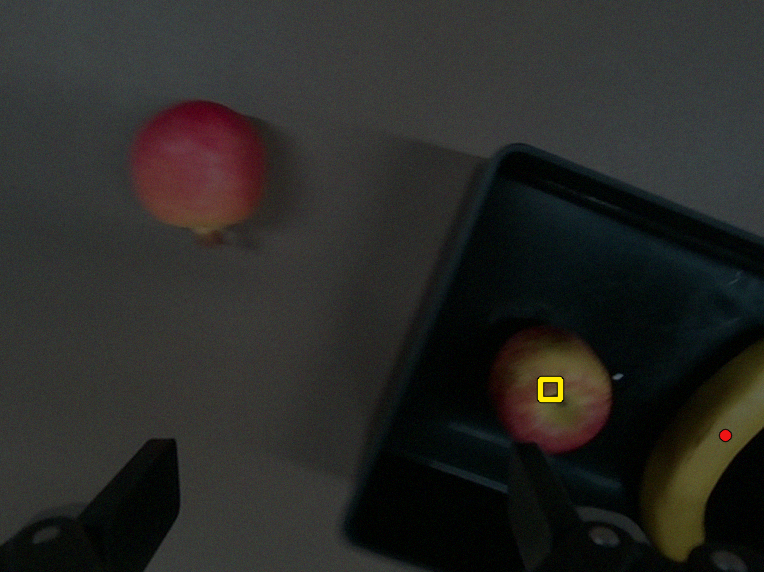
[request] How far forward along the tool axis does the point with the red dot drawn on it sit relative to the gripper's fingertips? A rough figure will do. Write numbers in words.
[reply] One hundred seventy-eight millimetres.
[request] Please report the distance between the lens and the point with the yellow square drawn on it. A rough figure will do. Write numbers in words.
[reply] Three hundred twenty-one millimetres.
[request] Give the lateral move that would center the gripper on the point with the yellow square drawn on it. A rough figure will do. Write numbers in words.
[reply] Right by one hundred eight millimetres.
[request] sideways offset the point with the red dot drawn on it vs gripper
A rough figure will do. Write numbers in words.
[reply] Right by two hundred twenty-six millimetres.
